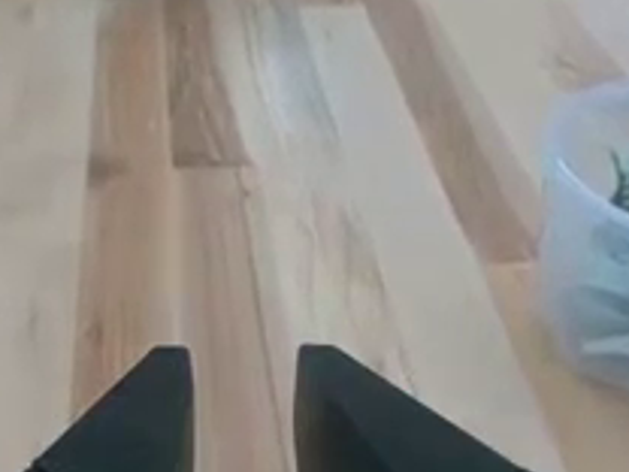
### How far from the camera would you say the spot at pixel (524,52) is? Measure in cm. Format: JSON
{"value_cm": 62.6}

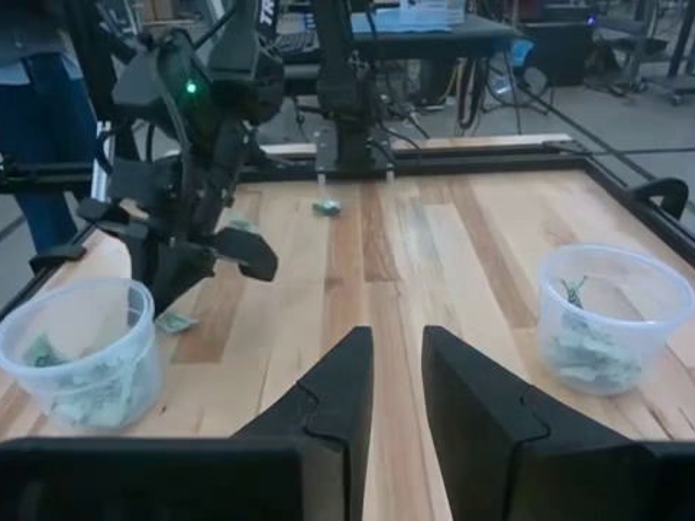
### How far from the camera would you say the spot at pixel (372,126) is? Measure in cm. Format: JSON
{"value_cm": 74.2}

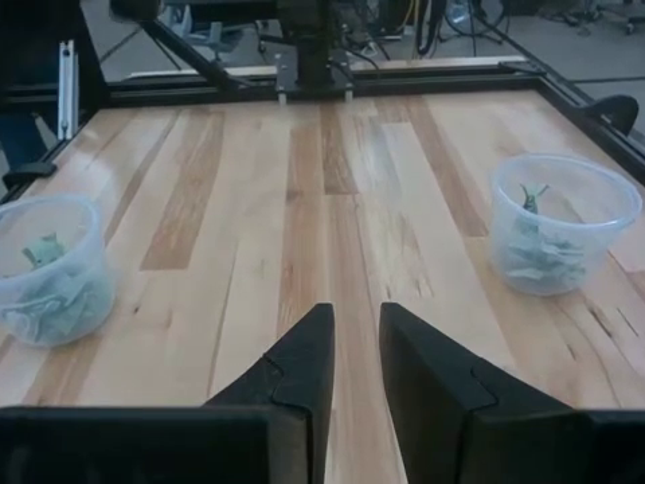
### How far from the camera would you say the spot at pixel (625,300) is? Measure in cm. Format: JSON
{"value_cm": 37.0}

